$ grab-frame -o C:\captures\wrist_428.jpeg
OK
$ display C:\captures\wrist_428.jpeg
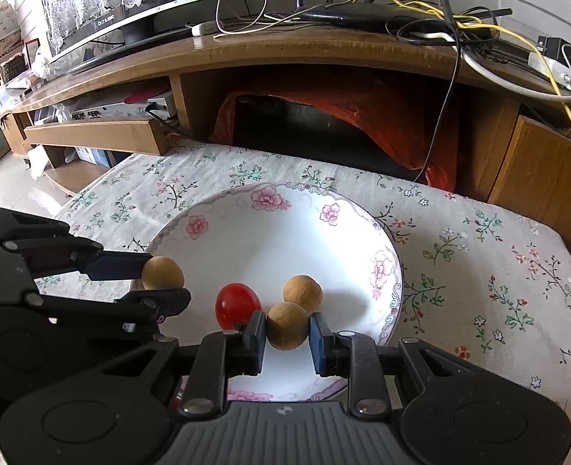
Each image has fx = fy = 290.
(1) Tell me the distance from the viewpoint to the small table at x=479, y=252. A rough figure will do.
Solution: 21 cm
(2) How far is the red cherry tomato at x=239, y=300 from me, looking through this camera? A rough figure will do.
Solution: 17 cm
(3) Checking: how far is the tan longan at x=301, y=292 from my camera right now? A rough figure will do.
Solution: 18 cm
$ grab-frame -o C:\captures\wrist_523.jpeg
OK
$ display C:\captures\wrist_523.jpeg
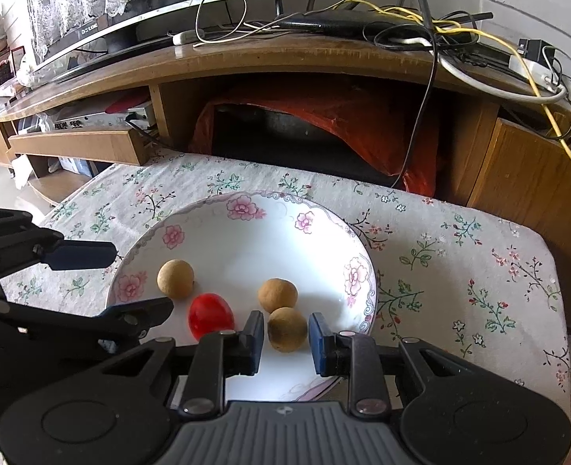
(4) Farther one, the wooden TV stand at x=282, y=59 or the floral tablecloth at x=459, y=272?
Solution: The wooden TV stand
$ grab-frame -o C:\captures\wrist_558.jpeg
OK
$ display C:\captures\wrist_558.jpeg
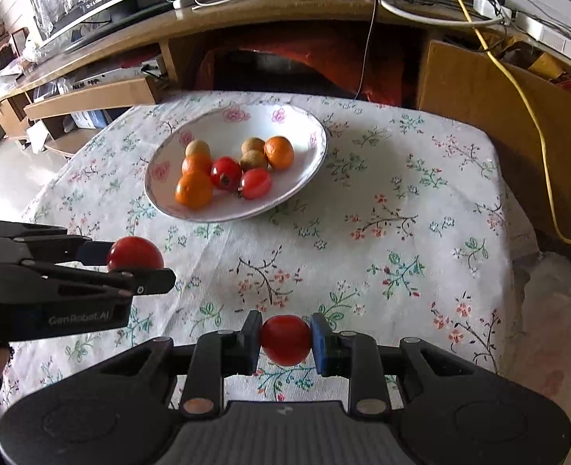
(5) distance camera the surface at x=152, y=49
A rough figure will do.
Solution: 46 cm
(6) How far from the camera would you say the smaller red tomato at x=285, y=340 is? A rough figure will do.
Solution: 12 cm
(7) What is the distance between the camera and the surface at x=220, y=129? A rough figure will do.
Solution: 33 cm
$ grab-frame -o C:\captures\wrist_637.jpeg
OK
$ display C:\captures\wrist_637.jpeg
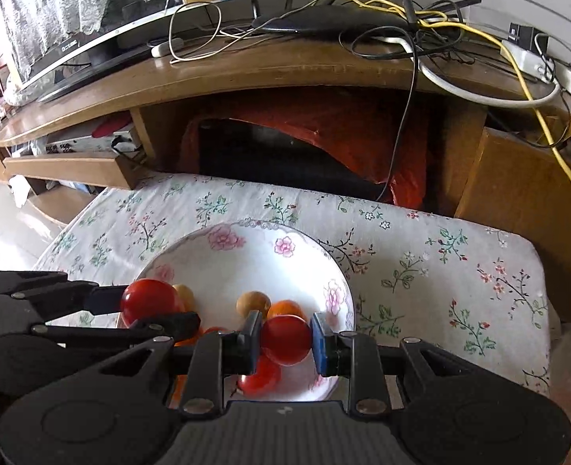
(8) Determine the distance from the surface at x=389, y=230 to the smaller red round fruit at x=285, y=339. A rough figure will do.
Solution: 18 cm
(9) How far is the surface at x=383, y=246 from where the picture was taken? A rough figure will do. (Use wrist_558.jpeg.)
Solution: 22 cm
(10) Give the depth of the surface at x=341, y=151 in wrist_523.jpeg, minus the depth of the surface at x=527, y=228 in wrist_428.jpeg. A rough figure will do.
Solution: 17 cm
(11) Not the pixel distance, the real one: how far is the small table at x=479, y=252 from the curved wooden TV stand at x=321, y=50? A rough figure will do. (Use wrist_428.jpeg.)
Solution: 23 cm
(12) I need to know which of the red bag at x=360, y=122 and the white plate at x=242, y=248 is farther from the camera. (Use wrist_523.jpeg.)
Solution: The red bag
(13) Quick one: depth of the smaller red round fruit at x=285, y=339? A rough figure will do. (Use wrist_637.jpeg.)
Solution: 13 cm
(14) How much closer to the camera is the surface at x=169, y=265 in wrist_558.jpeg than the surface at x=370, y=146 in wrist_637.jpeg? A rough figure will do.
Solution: 11 cm
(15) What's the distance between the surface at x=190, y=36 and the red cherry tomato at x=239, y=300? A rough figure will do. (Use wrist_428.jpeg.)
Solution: 56 cm
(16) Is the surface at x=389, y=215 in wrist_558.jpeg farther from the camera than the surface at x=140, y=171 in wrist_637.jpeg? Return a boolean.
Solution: False
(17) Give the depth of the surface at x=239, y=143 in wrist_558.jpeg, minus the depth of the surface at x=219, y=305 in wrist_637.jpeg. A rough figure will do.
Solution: 9 cm
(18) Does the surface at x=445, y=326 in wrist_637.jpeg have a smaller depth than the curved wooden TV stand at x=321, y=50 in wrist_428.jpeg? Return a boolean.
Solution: True
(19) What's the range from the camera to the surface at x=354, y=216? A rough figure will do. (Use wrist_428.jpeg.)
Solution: 22 cm
